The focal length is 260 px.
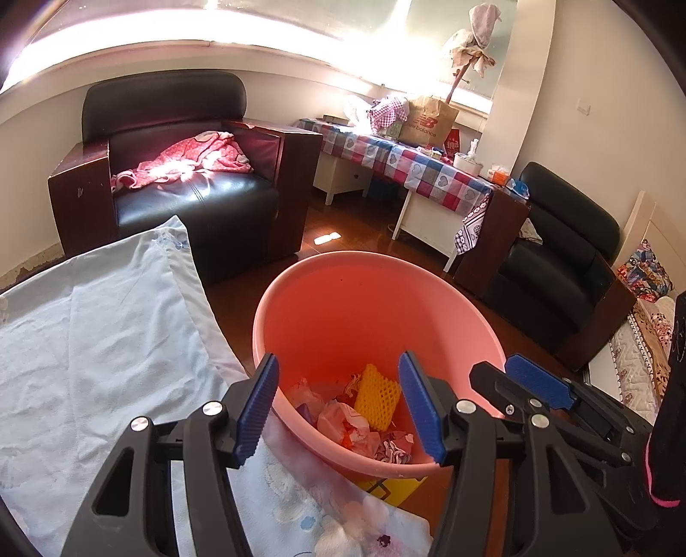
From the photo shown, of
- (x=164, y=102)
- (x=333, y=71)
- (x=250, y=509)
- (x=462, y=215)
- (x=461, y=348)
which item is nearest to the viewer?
(x=250, y=509)

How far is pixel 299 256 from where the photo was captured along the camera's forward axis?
1163 mm

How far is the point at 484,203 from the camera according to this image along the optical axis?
3.373ft

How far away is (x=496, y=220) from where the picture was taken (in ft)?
3.31

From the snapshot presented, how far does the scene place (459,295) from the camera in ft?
0.88

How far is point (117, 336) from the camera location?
175 mm

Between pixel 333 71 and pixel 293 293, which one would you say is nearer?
pixel 293 293

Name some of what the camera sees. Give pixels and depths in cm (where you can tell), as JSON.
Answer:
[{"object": "checked-cloth table", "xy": [407, 167], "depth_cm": 122.2}, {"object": "pale blue bedsheet", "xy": [99, 343]}, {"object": "black armchair", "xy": [185, 180], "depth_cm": 73.1}, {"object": "pink plastic bin", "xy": [343, 309], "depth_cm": 29.9}, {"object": "yellow foam net", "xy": [377, 396]}]

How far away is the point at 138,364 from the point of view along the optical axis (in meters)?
0.16

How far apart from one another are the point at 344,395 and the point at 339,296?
147mm

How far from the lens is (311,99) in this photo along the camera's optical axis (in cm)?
144.6

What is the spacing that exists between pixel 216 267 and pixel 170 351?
72.5 cm

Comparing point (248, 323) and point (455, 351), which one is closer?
point (455, 351)

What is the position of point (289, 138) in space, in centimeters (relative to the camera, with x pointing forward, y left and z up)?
(74.9, 16.8, 50.1)

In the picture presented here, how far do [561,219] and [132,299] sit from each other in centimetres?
180.4

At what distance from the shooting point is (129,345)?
0.17 m

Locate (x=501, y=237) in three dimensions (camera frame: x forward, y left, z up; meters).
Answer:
(1.017, -0.727, 0.245)

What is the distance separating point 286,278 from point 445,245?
1279 millimetres
